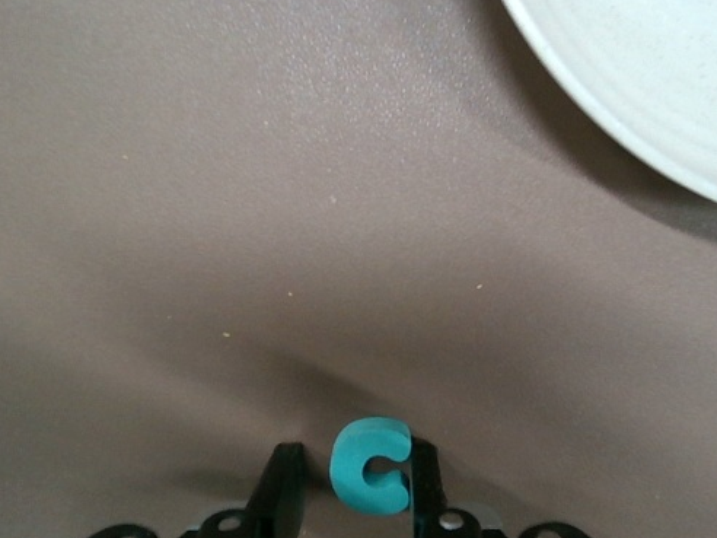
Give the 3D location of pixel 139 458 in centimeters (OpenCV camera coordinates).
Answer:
(-6.1, 5.3, 16.2)

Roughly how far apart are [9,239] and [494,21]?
0.456 feet

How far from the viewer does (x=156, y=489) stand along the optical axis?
0.534ft

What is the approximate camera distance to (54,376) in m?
0.16

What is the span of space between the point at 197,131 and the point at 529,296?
0.10 metres

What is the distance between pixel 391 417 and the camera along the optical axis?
0.15 metres

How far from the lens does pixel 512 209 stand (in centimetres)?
14.5

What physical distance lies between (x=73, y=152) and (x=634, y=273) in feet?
0.49

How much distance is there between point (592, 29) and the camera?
0.13 metres

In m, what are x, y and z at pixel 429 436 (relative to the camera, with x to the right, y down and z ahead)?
(0.020, 0.046, 0.155)

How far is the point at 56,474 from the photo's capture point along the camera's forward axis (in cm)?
16.4

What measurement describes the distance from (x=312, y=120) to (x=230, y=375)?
7.2 cm

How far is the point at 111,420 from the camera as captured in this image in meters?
0.16

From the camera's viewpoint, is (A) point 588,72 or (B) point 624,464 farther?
(B) point 624,464

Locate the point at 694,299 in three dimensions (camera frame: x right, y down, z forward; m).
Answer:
(0.090, 0.008, 0.145)

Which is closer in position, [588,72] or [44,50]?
[588,72]

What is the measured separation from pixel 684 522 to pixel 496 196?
0.11 m

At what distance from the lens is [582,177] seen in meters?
0.14

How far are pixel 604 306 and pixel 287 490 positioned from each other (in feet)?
0.31

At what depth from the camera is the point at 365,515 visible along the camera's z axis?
160 mm
